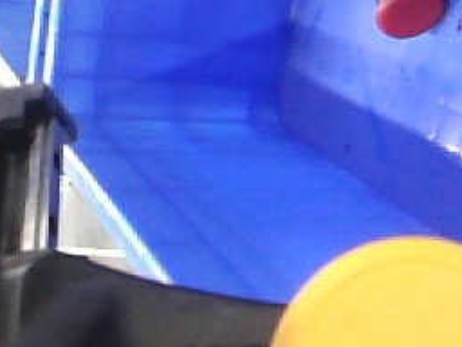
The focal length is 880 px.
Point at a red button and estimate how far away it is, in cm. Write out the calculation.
Location: (410, 11)
Endpoints: (378, 9), (444, 9)
Apparent size = 444 - 378 = 66 px
Physical size ≈ 3.6 cm
Depth = focal length · physical size / apparent size = 880 · 3.6 / 66 = 48.0 cm
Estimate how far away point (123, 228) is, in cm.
42.0
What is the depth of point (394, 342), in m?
0.096
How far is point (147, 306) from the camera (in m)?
0.144
